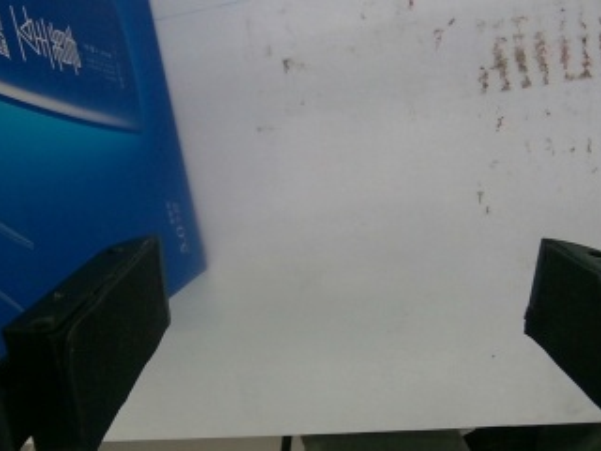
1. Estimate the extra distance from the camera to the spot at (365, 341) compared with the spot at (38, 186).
Approx. 133 mm
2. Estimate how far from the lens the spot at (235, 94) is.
Approx. 258 mm
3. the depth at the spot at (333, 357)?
Approx. 284 mm
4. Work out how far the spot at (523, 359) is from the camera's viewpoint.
Approx. 267 mm
